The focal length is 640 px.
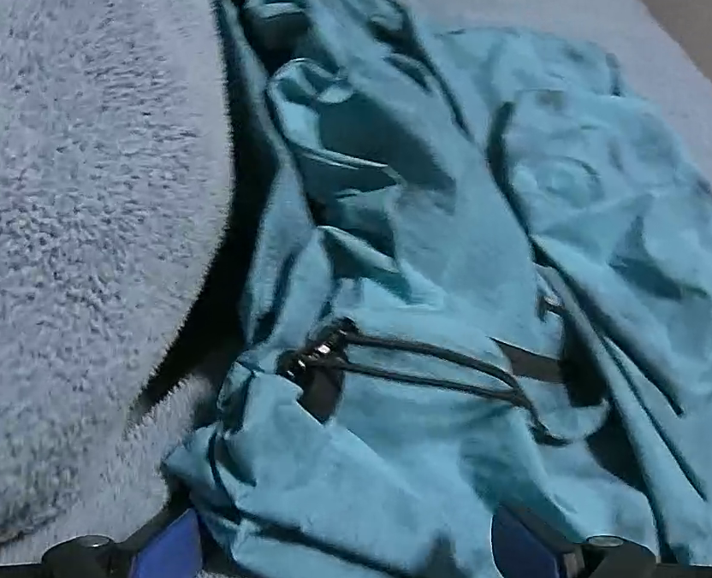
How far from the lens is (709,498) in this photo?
15.09 inches

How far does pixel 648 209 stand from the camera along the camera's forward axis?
500mm

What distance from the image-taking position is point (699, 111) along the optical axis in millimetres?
951

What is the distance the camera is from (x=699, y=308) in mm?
467

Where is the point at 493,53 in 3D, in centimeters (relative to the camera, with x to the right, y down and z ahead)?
(14.9, -26.1, 65.8)

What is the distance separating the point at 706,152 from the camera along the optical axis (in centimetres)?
83.2

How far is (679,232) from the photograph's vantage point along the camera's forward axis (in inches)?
20.12

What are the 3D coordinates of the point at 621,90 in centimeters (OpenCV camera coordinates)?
(33.3, -25.9, 73.5)

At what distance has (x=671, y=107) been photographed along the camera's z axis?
881mm

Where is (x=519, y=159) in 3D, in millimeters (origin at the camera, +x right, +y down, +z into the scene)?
(136, -110, 517)

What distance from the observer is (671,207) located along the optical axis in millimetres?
525

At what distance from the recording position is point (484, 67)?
2.153ft
